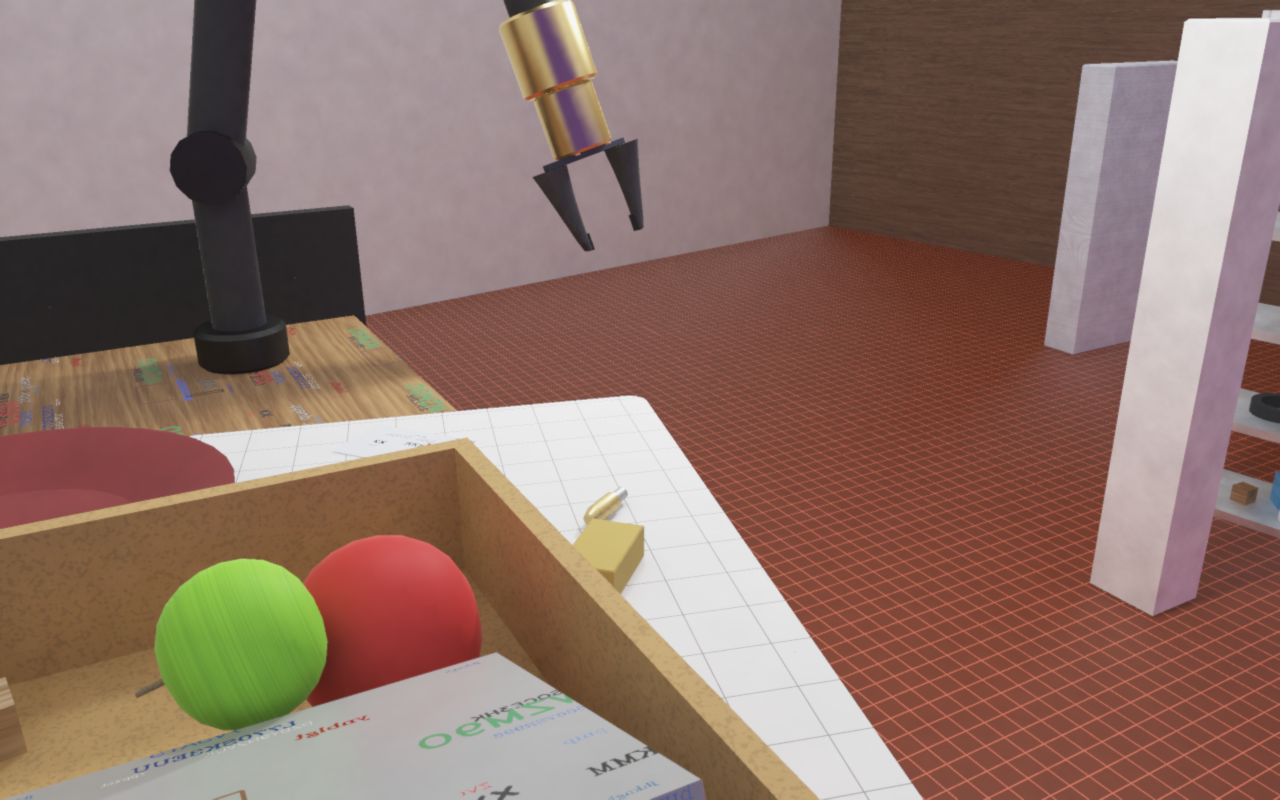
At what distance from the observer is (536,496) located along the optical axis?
646 mm

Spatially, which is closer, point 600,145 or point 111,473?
point 111,473

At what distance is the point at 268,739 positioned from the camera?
326 millimetres

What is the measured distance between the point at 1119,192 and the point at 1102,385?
55.1 cm

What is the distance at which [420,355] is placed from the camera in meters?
2.952

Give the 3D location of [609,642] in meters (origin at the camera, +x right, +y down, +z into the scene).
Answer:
(-0.012, 0.092, 0.385)

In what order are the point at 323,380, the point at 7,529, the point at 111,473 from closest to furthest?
the point at 7,529 < the point at 111,473 < the point at 323,380

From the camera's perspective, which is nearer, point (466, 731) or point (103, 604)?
point (466, 731)

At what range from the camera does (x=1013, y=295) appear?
3.522m

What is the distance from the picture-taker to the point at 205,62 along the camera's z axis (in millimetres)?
803

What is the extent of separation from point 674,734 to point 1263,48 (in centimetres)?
139.9

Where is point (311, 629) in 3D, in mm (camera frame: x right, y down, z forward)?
(-116, 81, 358)

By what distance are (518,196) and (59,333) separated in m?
2.766

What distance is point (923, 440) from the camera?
233.0cm

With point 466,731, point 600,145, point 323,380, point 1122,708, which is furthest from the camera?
point 1122,708

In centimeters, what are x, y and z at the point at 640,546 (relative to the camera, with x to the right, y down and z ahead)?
(0.0, 8.1, 56.3)

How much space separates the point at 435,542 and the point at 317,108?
283.8cm

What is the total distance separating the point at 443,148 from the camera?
337.1 cm

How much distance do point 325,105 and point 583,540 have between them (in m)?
2.866

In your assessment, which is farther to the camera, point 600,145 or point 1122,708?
point 1122,708

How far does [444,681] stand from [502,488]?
140mm

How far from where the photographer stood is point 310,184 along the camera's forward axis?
3.119 metres

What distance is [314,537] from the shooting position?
50.9 centimetres
